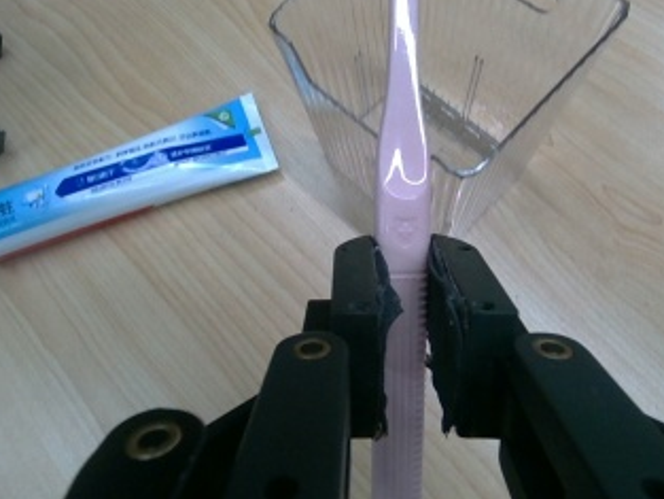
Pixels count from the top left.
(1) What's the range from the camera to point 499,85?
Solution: 23.9 cm.
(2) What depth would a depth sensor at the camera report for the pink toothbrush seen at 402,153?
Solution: 9.4 cm.
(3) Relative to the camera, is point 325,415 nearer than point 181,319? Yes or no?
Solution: Yes.
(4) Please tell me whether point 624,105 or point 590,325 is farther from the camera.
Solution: Point 624,105.
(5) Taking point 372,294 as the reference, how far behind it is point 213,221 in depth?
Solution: 20.5 cm.
